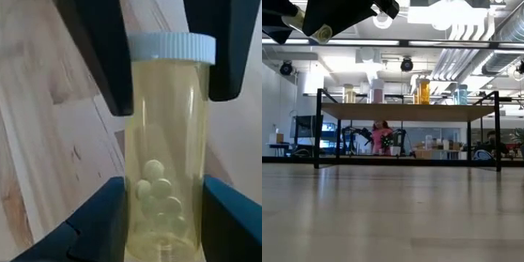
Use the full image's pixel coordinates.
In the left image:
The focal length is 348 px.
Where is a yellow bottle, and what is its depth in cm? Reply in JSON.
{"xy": [165, 152], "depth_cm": 9.5}
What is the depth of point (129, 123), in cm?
10.0
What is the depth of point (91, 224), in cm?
7.3
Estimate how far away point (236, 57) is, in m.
0.097
